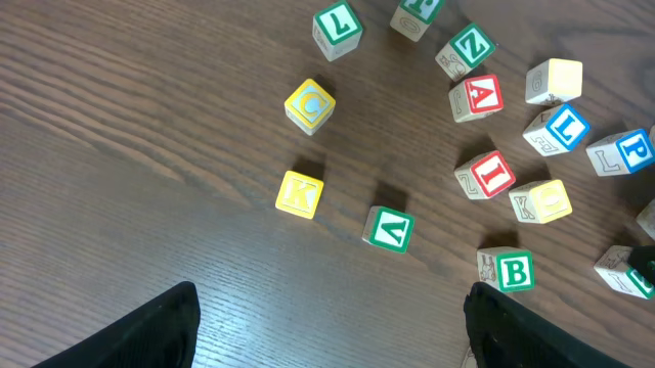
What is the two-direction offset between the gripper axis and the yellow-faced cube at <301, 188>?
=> left by 2.1 cm, down by 4.2 cm
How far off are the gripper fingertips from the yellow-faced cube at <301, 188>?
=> approximately 16.1 cm
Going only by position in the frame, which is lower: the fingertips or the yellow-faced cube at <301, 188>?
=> the fingertips
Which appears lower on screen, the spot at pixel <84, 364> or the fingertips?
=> the spot at pixel <84, 364>
